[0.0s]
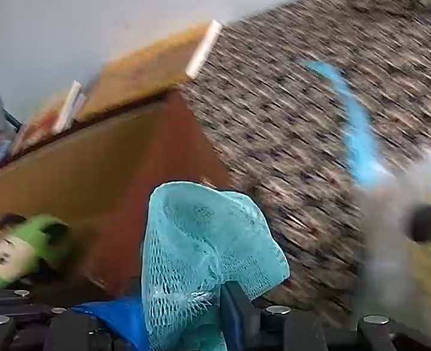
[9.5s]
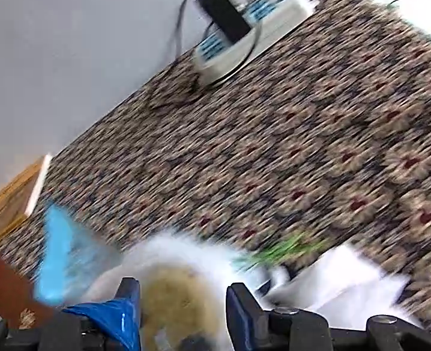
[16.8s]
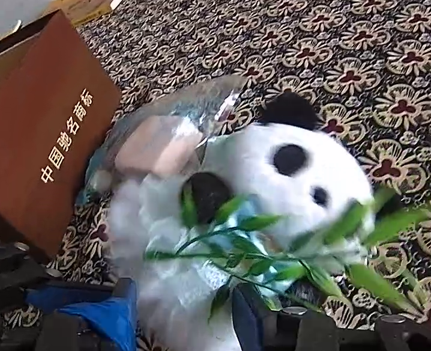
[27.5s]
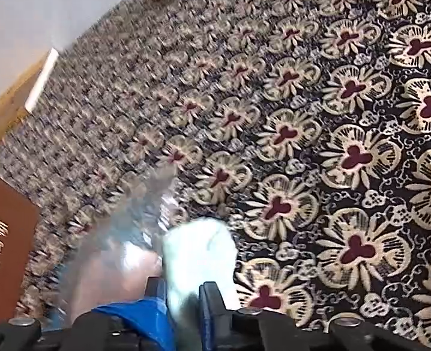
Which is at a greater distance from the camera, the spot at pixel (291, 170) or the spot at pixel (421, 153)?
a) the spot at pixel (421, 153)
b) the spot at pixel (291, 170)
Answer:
b
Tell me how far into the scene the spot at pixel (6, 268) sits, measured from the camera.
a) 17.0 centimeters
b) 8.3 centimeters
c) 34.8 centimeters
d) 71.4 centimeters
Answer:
c
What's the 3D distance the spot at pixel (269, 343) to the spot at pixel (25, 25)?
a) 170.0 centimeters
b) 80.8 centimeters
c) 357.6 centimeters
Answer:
b
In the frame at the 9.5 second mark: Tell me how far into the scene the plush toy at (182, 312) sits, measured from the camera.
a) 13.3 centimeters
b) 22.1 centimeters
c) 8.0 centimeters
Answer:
b
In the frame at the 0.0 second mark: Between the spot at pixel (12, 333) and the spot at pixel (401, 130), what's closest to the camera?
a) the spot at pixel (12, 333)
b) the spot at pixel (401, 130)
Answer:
a
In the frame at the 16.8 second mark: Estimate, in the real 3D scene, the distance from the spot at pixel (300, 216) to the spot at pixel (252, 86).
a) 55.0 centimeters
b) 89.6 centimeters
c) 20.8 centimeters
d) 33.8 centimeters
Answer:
c
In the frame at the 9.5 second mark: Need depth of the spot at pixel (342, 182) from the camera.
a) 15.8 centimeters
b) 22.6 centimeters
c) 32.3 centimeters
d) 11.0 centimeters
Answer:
c
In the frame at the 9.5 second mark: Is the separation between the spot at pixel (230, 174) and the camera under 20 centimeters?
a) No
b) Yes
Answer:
a
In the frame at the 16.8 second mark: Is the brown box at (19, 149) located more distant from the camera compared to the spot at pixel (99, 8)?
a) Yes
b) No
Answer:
b
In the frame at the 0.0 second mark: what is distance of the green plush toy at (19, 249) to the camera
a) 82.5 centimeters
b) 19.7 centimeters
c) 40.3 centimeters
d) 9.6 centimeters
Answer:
c
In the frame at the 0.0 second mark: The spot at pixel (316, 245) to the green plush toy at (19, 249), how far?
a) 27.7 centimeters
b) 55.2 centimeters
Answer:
a
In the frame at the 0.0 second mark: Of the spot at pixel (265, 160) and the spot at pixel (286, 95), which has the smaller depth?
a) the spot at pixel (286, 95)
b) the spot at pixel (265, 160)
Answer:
b
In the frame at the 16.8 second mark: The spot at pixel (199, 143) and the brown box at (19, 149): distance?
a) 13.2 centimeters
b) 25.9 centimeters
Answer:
a
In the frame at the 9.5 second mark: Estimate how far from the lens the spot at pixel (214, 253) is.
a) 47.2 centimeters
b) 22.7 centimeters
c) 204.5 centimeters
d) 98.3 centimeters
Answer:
b
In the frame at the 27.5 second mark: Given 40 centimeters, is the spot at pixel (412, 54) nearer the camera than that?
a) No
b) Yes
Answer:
b
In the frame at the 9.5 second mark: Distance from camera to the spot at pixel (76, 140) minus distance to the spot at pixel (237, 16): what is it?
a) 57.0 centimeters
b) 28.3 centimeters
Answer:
b
